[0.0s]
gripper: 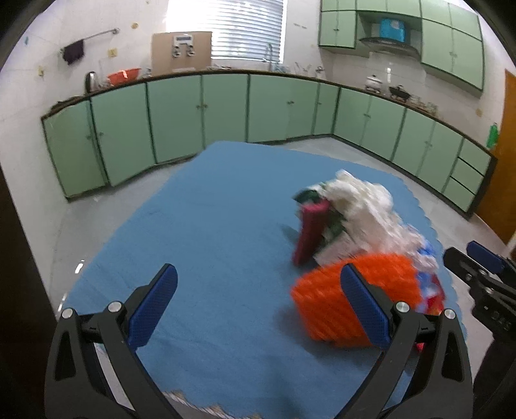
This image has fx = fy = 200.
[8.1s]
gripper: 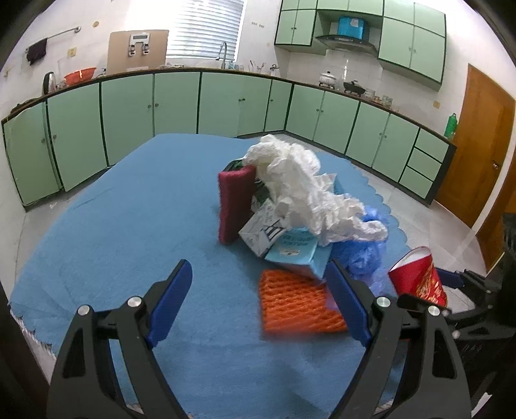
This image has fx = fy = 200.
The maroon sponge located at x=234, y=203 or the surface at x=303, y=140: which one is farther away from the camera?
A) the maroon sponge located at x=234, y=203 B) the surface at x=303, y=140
B

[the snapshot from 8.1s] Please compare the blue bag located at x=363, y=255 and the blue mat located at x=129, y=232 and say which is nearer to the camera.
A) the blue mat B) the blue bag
B

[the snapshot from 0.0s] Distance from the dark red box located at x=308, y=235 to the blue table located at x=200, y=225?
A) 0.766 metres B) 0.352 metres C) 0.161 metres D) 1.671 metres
C

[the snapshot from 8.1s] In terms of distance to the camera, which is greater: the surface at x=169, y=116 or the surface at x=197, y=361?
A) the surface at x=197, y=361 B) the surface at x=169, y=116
B

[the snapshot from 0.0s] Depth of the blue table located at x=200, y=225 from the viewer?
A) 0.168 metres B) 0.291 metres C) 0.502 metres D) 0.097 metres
B

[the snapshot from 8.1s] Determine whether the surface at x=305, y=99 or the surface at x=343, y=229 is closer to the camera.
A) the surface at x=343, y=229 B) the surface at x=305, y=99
A

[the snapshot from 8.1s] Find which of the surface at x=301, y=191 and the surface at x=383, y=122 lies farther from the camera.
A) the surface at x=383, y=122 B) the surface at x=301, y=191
A

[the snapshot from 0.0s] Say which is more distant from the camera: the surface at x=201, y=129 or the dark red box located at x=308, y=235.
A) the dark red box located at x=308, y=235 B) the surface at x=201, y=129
B

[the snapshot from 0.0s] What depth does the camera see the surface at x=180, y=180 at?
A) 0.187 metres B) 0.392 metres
B

